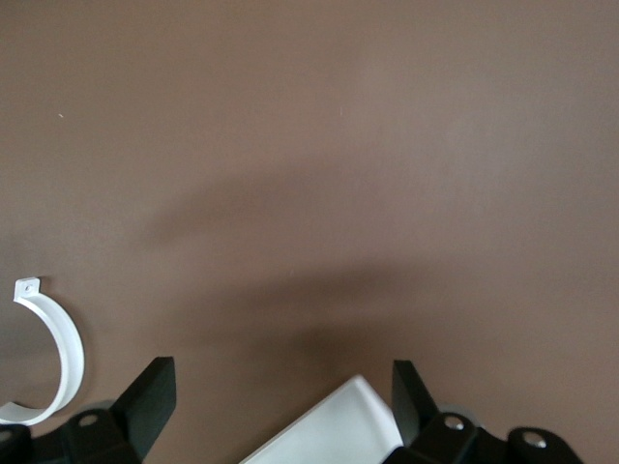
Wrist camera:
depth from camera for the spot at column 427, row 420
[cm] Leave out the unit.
11.2
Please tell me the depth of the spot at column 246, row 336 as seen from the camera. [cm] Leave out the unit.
39.6
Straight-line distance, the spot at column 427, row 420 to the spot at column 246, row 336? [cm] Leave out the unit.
30.7
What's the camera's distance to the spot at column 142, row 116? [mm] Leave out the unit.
404
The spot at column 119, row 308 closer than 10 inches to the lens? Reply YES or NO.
NO
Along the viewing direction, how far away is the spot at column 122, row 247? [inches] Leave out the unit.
16.6
